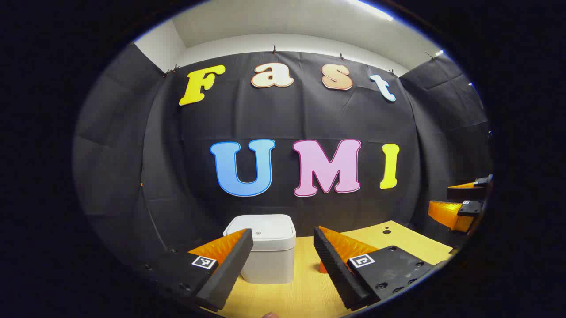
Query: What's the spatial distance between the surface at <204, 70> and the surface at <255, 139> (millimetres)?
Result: 695
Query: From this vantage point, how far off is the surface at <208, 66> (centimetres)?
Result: 64.1
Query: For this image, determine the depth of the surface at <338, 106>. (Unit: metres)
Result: 0.677
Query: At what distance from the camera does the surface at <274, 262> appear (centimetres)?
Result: 32.3
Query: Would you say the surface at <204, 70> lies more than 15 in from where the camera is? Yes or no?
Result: yes
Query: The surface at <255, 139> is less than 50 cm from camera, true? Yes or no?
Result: no
